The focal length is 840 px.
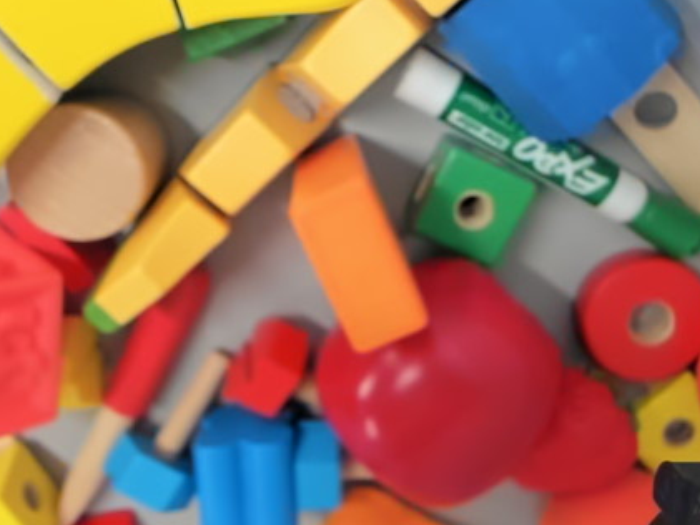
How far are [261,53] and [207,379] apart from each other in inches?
4.75

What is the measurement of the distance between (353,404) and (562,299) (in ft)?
0.339

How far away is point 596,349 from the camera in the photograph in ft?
1.004

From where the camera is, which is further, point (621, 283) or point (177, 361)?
point (177, 361)

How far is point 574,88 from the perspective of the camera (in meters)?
0.247

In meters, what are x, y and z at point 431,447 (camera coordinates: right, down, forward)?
(0.025, 0.056, 0.254)

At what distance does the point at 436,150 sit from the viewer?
0.295 metres

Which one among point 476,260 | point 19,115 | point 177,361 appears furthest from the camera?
point 177,361

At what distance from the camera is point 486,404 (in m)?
0.252

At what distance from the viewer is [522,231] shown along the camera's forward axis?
309 millimetres

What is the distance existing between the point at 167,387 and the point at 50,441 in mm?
51

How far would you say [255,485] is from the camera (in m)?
0.299

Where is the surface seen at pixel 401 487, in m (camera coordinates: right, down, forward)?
(0.016, 0.071, 0.265)

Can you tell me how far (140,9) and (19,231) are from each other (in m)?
0.091

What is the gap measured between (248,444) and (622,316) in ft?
0.461

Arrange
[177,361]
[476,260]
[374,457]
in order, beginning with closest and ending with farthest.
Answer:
[374,457] → [476,260] → [177,361]

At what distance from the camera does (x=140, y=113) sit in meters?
0.280

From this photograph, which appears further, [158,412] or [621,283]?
[158,412]

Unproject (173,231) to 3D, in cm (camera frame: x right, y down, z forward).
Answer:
(-5.4, -0.9, 25.7)

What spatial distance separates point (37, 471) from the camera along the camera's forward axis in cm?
33.0

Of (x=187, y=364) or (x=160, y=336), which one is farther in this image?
(x=187, y=364)

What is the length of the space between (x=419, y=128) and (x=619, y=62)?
78 millimetres

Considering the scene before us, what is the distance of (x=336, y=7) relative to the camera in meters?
0.240
